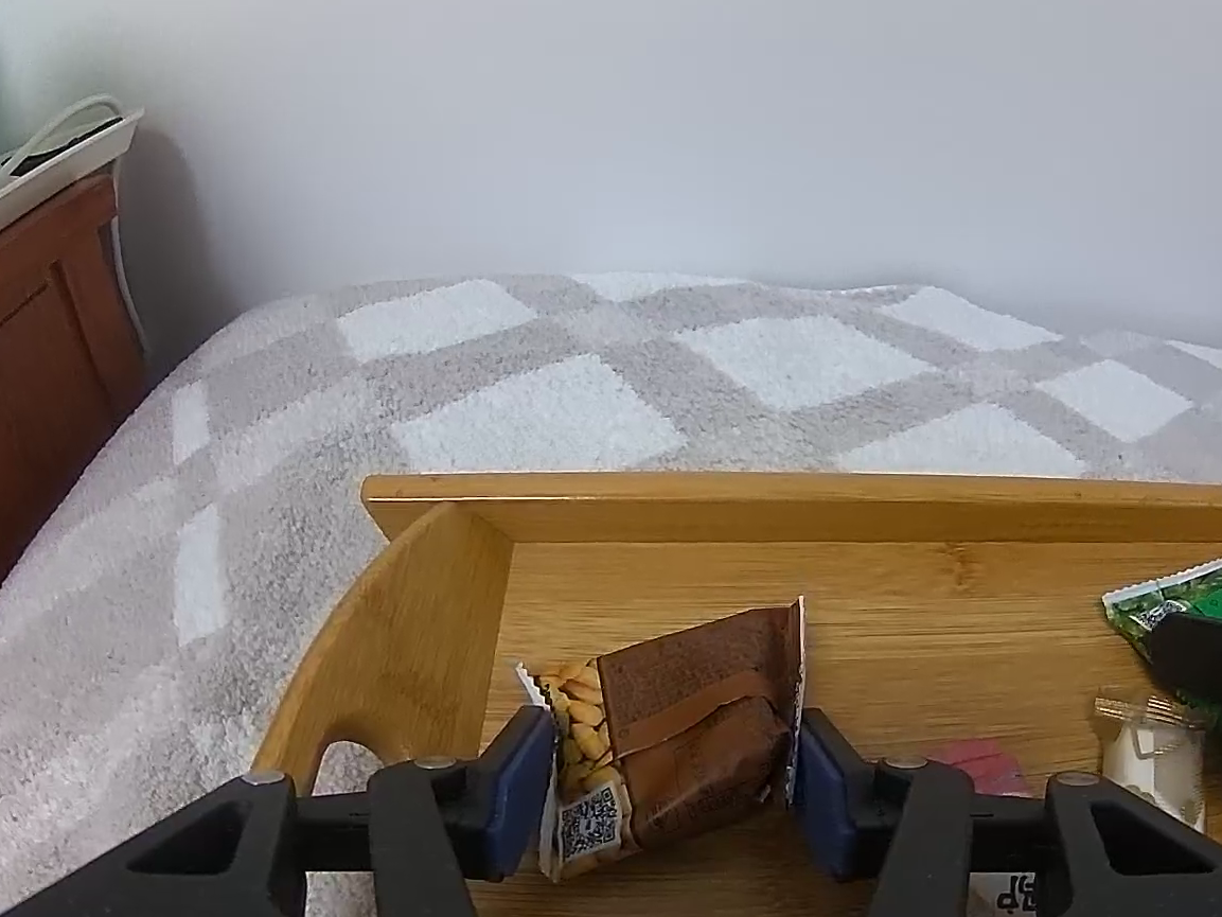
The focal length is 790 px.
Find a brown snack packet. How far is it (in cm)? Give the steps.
Pixel: (677, 728)
Opposite edges: (648, 641), (695, 833)
Apparent size = √((695 − 648)² + (833 − 641)²) = 198 px
Actual size ≈ 3.9 cm
Distance = focal length × actual size / apparent size = 790 × 3.9 / 198 = 15.6 cm
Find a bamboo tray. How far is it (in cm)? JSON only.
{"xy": [948, 594], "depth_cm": 20.8}
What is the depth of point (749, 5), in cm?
33.5
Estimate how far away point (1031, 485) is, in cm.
21.9
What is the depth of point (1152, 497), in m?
0.217
